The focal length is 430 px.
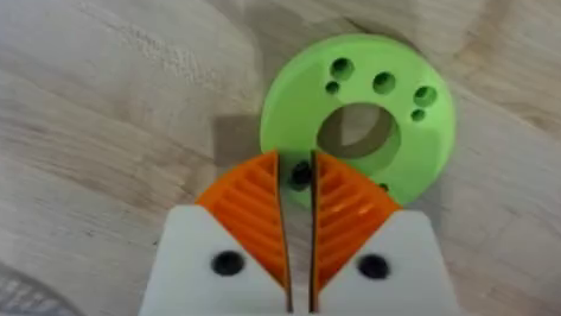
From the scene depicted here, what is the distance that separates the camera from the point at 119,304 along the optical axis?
0.875 feet

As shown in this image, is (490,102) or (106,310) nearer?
(490,102)

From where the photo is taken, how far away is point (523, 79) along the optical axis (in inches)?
7.95

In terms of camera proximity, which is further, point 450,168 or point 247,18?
point 450,168

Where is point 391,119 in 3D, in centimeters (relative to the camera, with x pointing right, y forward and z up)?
(5.3, 20.4, 1.8)

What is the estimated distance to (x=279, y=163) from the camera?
0.661 feet

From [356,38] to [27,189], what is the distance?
0.181m

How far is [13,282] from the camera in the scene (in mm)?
257

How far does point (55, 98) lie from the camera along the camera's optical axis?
0.205 m

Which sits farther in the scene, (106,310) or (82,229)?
(106,310)

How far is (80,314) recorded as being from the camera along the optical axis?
270 millimetres

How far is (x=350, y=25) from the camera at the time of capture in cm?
19.0

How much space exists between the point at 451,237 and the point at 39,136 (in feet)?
0.734

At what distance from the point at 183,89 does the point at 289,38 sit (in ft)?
0.180

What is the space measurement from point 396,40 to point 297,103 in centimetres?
5.4

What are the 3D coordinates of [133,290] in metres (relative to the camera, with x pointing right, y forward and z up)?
(-0.087, 0.262, -0.079)

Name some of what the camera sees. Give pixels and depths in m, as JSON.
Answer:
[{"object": "lime-green disc", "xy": [386, 106], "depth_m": 0.186}]

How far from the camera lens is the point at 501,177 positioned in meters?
0.227
